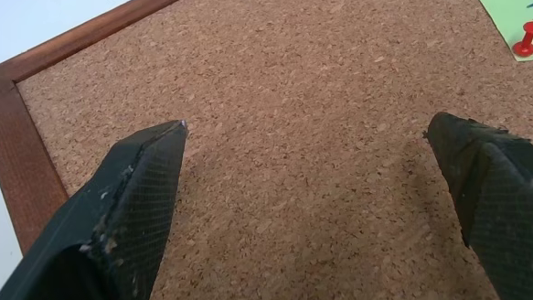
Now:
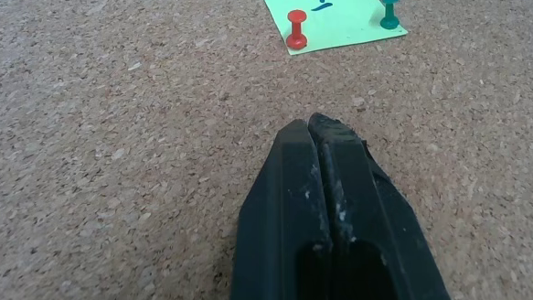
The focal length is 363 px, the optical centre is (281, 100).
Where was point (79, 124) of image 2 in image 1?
[347, 101]
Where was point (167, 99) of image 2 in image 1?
[412, 88]
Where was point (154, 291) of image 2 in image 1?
[429, 231]
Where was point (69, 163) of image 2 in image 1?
[347, 128]
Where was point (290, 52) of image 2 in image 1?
[516, 58]
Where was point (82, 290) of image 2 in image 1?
[376, 220]
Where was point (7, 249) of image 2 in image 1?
[318, 182]
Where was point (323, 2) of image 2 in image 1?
out of view
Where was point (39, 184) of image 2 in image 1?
[328, 141]
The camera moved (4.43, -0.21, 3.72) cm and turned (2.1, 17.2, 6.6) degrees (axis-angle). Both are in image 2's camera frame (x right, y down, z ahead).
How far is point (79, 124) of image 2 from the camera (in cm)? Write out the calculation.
Match in image 1: (347, 101)
Lens distortion: small
Without the rotation = (347, 101) rotated by (-2.1, -17.2, -6.6) degrees = (238, 113)
Parallax in x = 238 - 79 = 159 px
Pixels from centre = 238 - 281 = -43 px
Depth = (focal length × move right - pixels from centre × move ahead) / parallax = (363 × 4.43 - (-43) × 3.72) / 159 = (1608.09 - (-159.96)) / 159 = 1768.05 / 159 = 11.1 cm
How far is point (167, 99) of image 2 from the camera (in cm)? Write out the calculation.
Match in image 1: (412, 88)
Lens distortion: small
Without the rotation = (412, 88) rotated by (-2.1, -17.2, -6.6) degrees = (297, 94)
Parallax in x = 297 - 167 = 130 px
Pixels from centre = 297 - 281 = 16 px
Depth = (focal length × move right - pixels from centre × move ahead) / parallax = (363 × 4.43 - 16 × 3.72) / 130 = (1608.09 - 59.52) / 130 = 1548.57 / 130 = 11.9 cm
